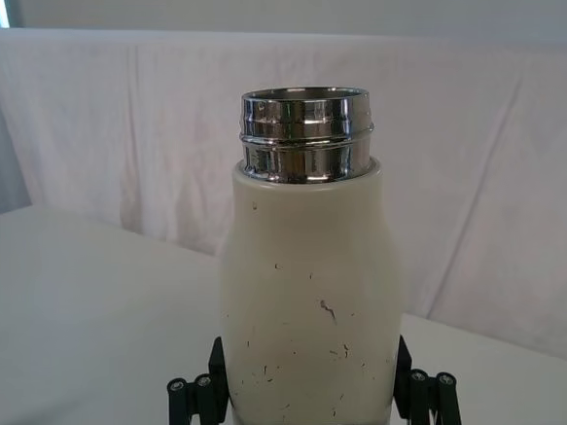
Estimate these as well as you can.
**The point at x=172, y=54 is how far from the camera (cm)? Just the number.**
57.7

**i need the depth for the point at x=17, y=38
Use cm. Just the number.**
70.9

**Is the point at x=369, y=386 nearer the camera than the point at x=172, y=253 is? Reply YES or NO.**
YES.

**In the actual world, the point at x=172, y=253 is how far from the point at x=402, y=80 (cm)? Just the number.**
39.7

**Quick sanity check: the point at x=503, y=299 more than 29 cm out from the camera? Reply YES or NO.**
YES.

